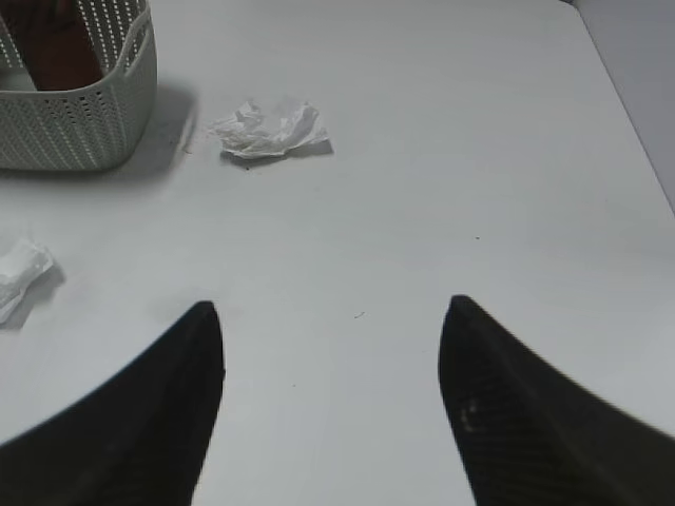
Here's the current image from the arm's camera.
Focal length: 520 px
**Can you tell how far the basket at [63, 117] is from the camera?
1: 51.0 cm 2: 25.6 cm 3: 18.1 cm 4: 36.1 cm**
4: 36.1 cm

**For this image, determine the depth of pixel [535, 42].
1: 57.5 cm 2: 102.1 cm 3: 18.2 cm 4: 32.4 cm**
1: 57.5 cm

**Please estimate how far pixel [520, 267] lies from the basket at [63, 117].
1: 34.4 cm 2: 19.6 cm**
1: 34.4 cm

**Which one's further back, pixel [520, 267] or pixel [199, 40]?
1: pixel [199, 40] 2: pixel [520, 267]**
1: pixel [199, 40]

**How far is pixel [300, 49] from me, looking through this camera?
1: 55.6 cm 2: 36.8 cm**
1: 55.6 cm

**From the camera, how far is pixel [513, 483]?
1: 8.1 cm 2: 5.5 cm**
1: 8.1 cm

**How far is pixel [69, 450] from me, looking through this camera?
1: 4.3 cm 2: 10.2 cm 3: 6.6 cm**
3: 6.6 cm

